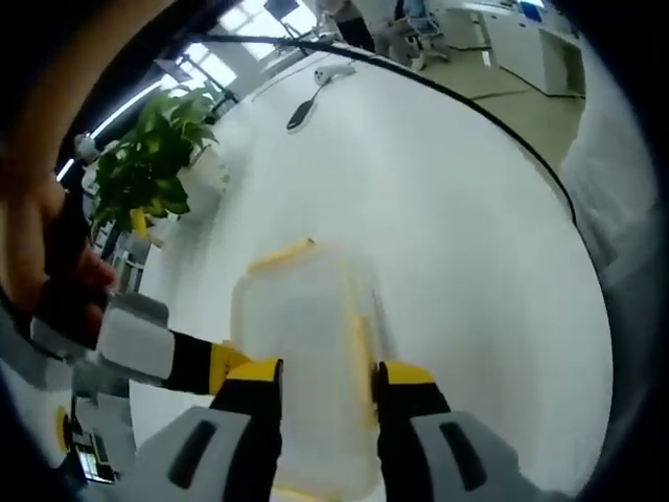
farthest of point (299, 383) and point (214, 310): point (214, 310)
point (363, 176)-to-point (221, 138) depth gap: 0.562 m
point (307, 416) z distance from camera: 0.172 m
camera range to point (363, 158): 0.273 m
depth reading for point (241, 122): 0.742 m
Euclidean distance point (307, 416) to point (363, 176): 0.275 m
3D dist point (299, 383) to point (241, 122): 0.947 m
